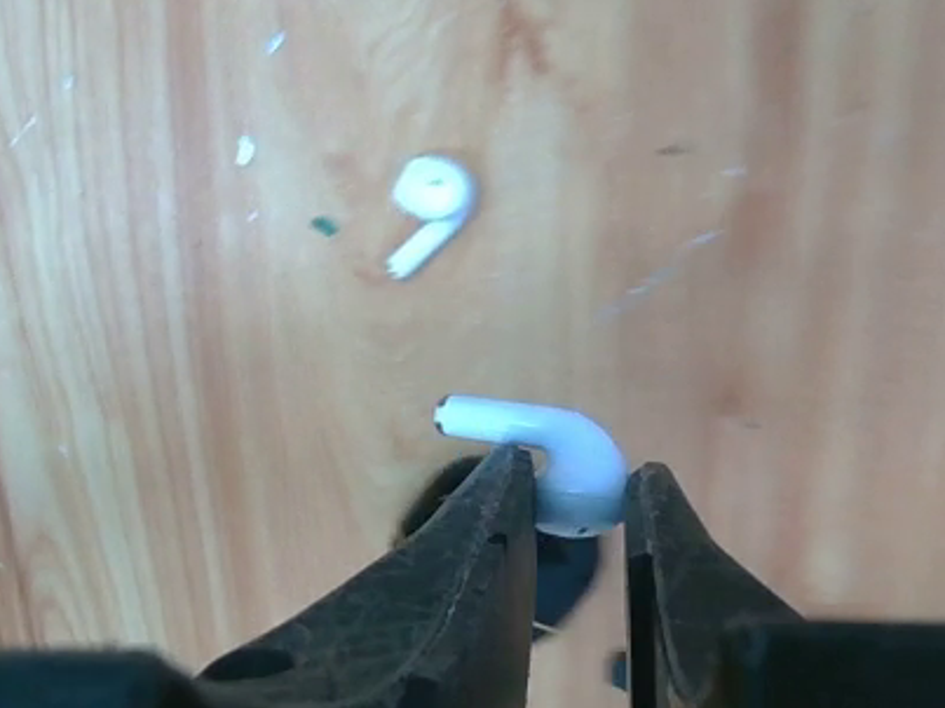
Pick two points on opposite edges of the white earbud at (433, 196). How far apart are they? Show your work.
Physical size: about 2.5 cm
Edges: (429, 256), (436, 155)
Apparent size = sqrt((436 - 429)^2 + (256 - 155)^2) = 101 px
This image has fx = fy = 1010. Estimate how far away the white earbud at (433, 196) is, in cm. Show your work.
Distance from the camera = focal length * physical size / apparent size = 1010 * 2.5 / 101 = 25.0 cm
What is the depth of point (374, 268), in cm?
25.3
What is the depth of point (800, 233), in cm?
26.6
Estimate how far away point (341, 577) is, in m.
0.281
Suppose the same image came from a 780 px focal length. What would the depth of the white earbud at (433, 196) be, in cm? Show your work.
Distance from the camera = focal length * physical size / apparent size = 780 * 2.5 / 101 = 19.3 cm
